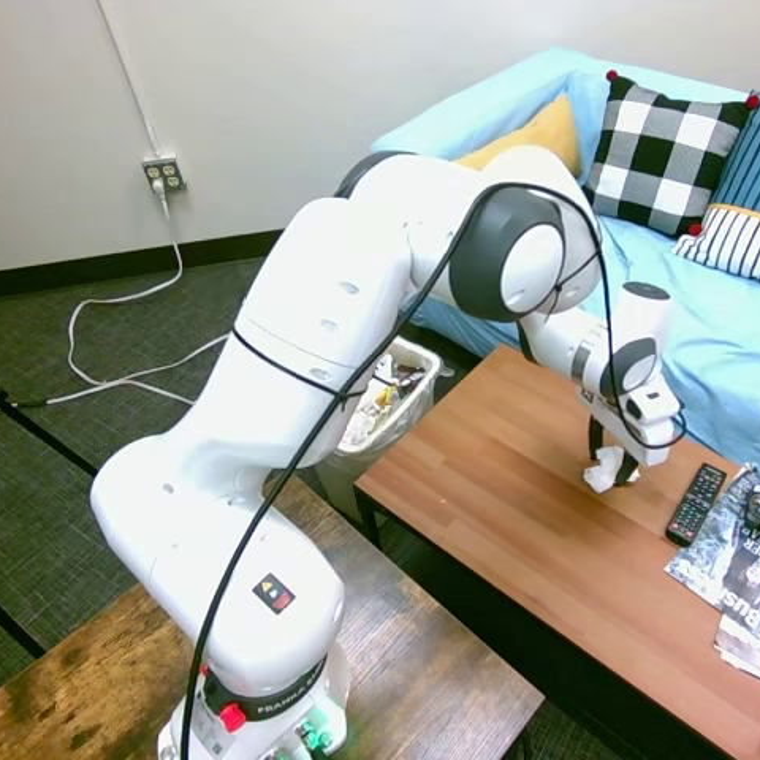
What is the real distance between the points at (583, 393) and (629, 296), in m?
0.248
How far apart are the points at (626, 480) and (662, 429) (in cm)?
14.6
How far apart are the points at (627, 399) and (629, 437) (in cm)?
7.6
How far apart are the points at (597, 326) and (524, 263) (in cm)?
40.2
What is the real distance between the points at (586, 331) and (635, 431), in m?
0.199
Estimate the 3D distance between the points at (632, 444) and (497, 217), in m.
0.587
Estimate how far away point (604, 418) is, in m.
1.002
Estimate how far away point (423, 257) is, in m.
0.486
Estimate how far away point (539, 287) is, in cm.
46.7
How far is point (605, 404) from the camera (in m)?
0.989
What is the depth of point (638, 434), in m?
0.925
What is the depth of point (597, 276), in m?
0.635
